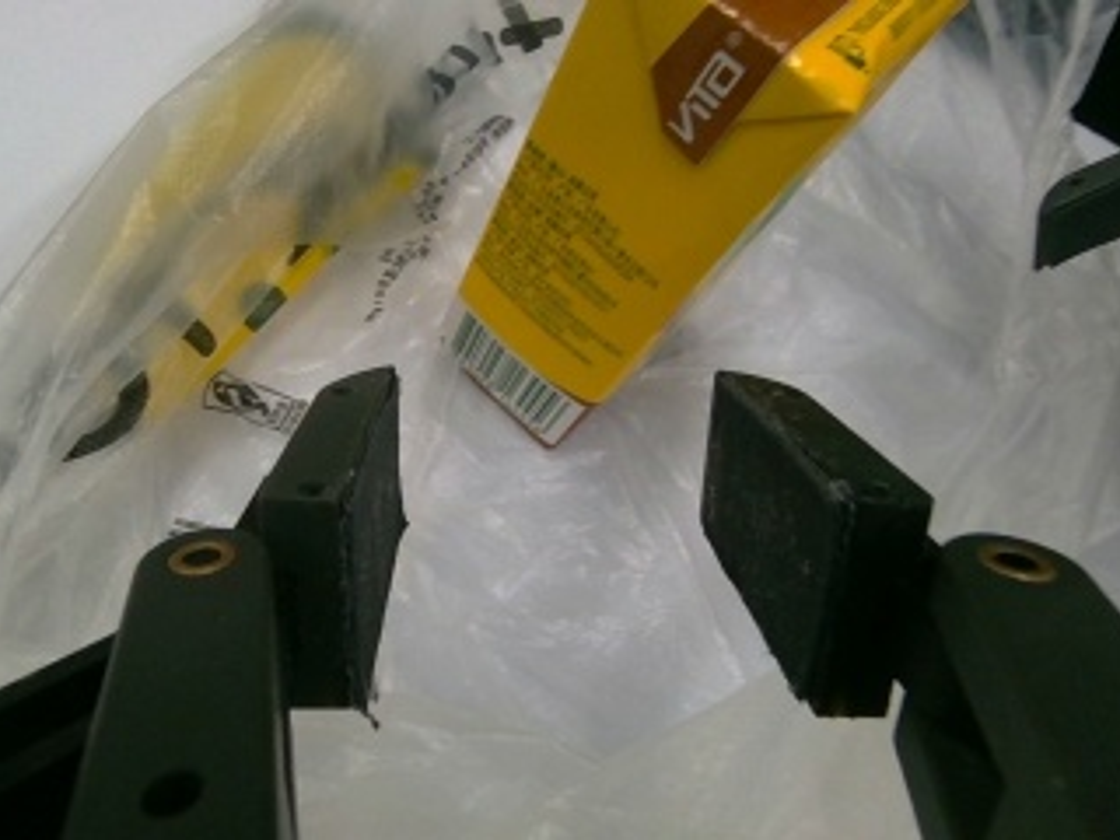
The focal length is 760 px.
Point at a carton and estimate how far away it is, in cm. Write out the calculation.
Pixel: (649, 194)
Edges: (566, 53), (758, 227)
Apparent span = sqrt((758 - 566)^2 + (227 - 53)^2) = 259 px
Actual span: about 4.0 cm
Distance from the camera = focal length * actual span / apparent span = 760 * 4.0 / 259 = 11.7 cm
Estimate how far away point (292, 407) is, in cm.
17.4
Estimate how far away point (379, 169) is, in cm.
19.6
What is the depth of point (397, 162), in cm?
20.1
